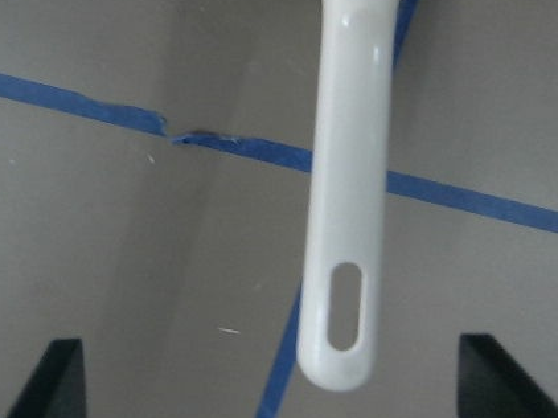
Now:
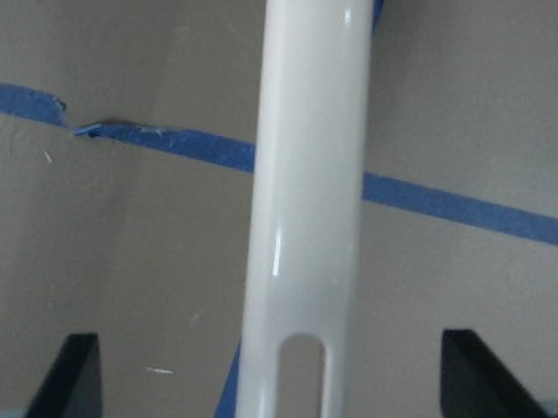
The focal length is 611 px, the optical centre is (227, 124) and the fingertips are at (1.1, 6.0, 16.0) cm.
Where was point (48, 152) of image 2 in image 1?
[151, 155]
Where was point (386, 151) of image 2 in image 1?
[406, 155]
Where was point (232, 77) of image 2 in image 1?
[289, 99]
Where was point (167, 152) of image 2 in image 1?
[239, 155]
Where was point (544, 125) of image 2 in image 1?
[529, 133]
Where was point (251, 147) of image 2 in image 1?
[304, 152]
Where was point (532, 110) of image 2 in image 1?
[519, 122]
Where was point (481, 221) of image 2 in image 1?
[483, 210]
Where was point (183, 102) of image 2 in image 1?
[252, 117]
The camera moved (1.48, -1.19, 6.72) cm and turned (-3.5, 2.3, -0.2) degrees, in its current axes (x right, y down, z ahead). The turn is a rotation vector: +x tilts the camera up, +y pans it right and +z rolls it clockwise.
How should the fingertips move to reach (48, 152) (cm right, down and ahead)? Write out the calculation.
In image 1: (151, 155)
Lens distortion: small
Without the rotation = (151, 155) rotated by (3.5, -2.3, 0.2) degrees = (126, 117)
Shift in x = 126 - 48 = 78 px
Pixels from centre = 126 - 227 = -101 px
Depth = (focal length × move right - pixels from centre × move ahead) / shift = (611 × 1.48 - (-101) × 6.72) / 78 = (904.28 - (-678.72)) / 78 = 1583 / 78 = 20.3 cm
Right of the camera = (x - centre x) × depth / focal length = (48 - 227) × 20.3 / 611 = -5.9 cm
Down from the camera = (y - centre y) × depth / focal length = (152 - 124) × 20.3 / 611 = 0.9 cm
Offset = (right, down, depth) - fingertips = (-5.9, 0.9, 20.3) - (1.1, 6.0, 16.0) = (-7.0, -5.1, 4.3) cm
Between the fingers? no
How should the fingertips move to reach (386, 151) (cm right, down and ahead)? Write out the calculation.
In image 1: (406, 155)
Lens distortion: small
Without the rotation = (406, 155) rotated by (3.5, -2.3, 0.2) degrees = (379, 118)
Shift in y = 118 - 151 = -33 px
Pixels from centre = 118 - 124 = -6 px
Depth = (focal length × move down - pixels from centre × move ahead) / shift = (611 × (-1.19) - (-6) × 6.72) / (-33) = (-727.09 - (-40.32)) / (-33) = -686.77 / (-33) = 20.8 cm
Right of the camera = (x - centre x) × depth / focal length = (386 - 227) × 20.8 / 611 = 5.4 cm
Down from the camera = (y - centre y) × depth / focal length = (151 - 124) × 20.8 / 611 = 0.9 cm
Offset = (right, down, depth) - fingertips = (5.4, 0.9, 20.8) - (1.1, 6.0, 16.0) = (4.3, -5.1, 4.8) cm
Between the fingers? no
